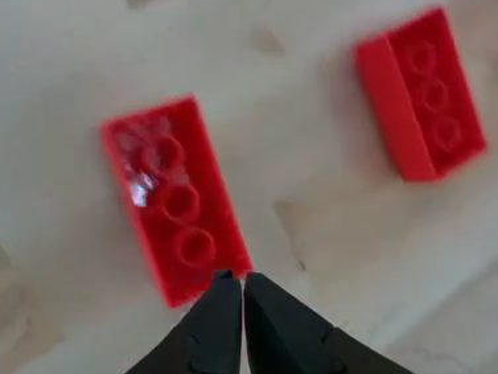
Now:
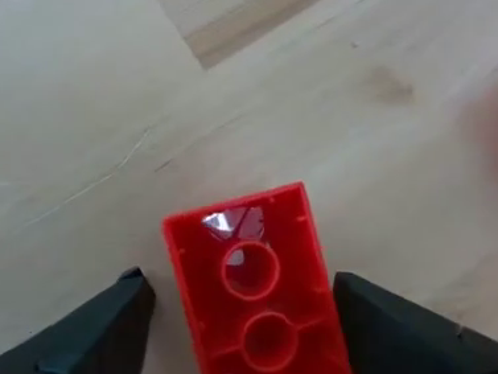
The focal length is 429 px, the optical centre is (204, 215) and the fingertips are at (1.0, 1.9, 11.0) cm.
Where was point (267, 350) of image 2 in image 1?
[180, 210]
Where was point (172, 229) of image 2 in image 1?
[108, 128]
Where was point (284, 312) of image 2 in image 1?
[190, 184]
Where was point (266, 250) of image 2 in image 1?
[173, 142]
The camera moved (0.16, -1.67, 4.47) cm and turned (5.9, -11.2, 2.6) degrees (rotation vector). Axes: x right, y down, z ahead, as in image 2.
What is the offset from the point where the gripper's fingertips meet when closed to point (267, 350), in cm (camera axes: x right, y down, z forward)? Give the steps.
Match in image 1: (180, 210)
Lens distortion: small
With the camera's turn undone = (180, 210) rotated by (-5.9, 11.2, -2.6) degrees = (265, 254)
Parallax in y = 254 - 350 = -96 px
Pixels from centre = 254 - 215 = 39 px
Depth = (focal length * move down - pixels from centre * move ahead) / parallax = (429 * (-1.67) - 39 * 4.47) / (-96) = (-716.43 - 174.33) / (-96) = -890.76 / (-96) = 9.3 cm
Right of the camera = (x - centre x) * depth / focal length = (267 - 204) * 9.3 / 429 = 1.4 cm
Down from the camera = (y - centre y) * depth / focal length = (350 - 215) * 9.3 / 429 = 2.9 cm
From the fingertips = (right, down, depth) - fingertips = (1.4, 2.9, 9.3) - (1.0, 1.9, 11.0) = (0.4, 1.0, -1.7) cm
Would the fingertips close on that exact spot? yes
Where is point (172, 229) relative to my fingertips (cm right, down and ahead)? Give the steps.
Match in image 1: (108, 128)
Lens distortion: small
With the camera's turn undone = (108, 128) rotated by (-5.9, 11.2, -2.6) degrees = (192, 177)
Parallax in y = 177 - 229 = -52 px
Pixels from centre = 177 - 215 = -38 px
Depth = (focal length * move down - pixels from centre * move ahead) / parallax = (429 * (-1.67) - (-38) * 4.47) / (-52) = (-716.43 - (-169.86)) / (-52) = -546.57 / (-52) = 10.5 cm
Right of the camera = (x - centre x) * depth / focal length = (172 - 204) * 10.5 / 429 = -0.8 cm
Down from the camera = (y - centre y) * depth / focal length = (229 - 215) * 10.5 / 429 = 0.3 cm
From the fingertips = (right, down, depth) - fingertips = (-0.8, 0.3, 10.5) - (1.0, 1.9, 11.0) = (-1.8, -1.6, -0.5) cm
Would the fingertips close on that exact spot? maybe
